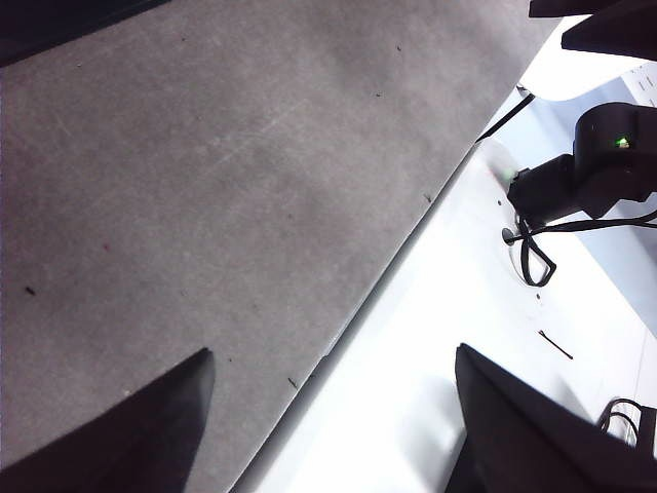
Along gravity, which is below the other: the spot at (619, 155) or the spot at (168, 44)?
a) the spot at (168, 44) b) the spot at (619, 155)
a) the spot at (168, 44)
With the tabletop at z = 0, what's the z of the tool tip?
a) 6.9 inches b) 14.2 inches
a) 6.9 inches
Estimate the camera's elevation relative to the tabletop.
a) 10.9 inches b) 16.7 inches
a) 10.9 inches
